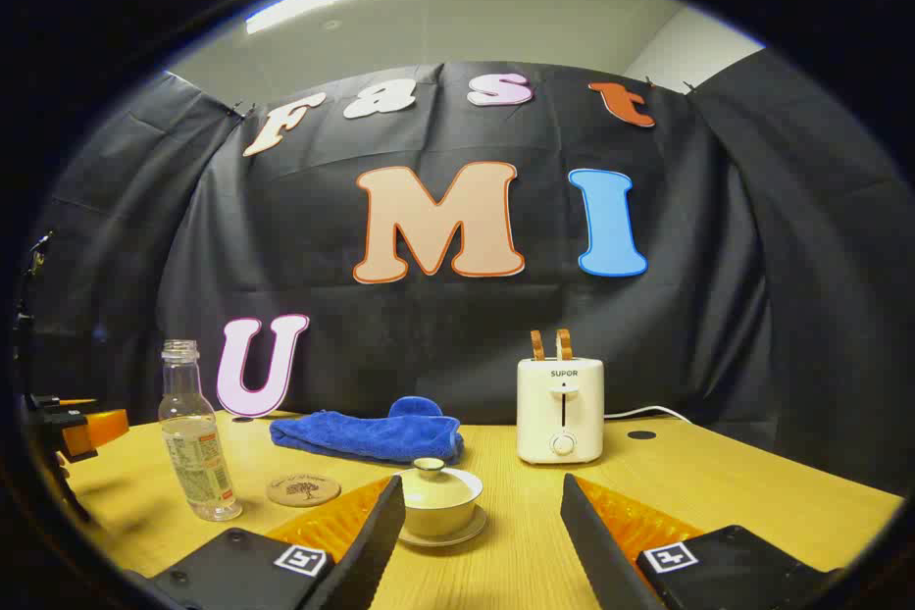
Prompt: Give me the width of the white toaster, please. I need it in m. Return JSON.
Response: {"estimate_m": 0.129}

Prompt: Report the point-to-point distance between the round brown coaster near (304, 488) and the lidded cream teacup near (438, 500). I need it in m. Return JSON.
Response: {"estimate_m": 0.217}

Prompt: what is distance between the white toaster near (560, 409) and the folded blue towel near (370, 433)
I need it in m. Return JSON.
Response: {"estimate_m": 0.320}

